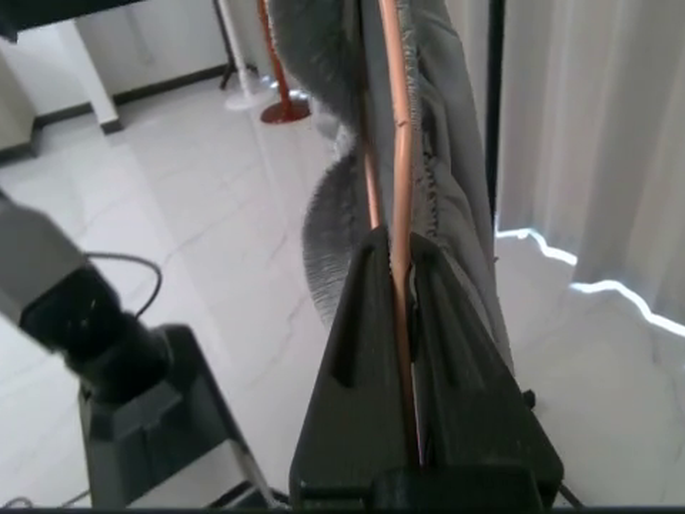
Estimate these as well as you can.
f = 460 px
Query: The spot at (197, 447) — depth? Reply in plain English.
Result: 0.47 meters from the camera.
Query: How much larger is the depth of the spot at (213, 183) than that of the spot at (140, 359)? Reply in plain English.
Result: 1.95 meters more distance.
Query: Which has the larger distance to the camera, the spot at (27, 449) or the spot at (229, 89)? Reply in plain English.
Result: The farther one is the spot at (229, 89).
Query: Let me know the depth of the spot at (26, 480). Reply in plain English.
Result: Approximately 1.24 meters.
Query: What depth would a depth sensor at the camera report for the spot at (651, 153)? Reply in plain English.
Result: Its depth is about 1.15 meters.
